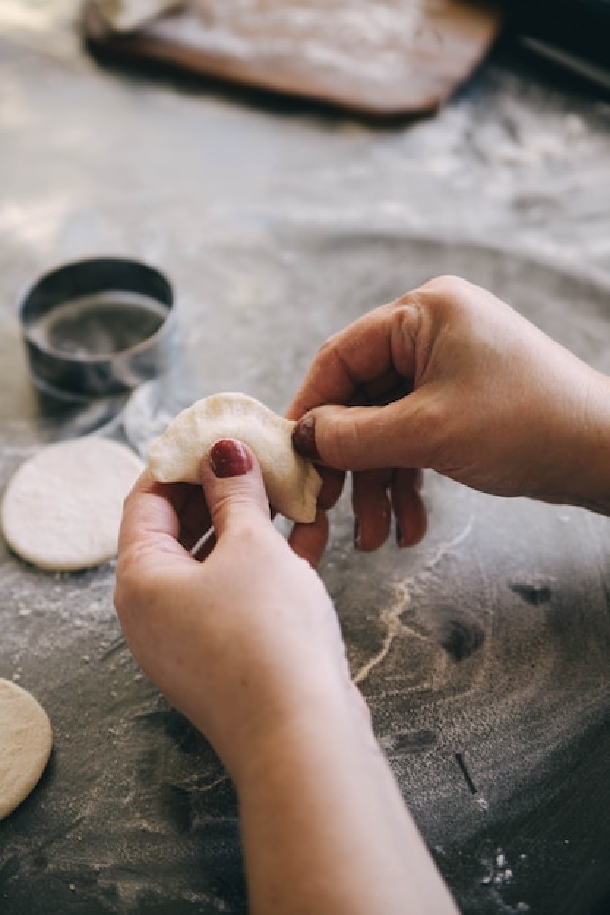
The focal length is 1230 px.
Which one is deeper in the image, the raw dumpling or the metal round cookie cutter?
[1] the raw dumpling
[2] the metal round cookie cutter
2

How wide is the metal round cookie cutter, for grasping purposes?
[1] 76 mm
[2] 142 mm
1

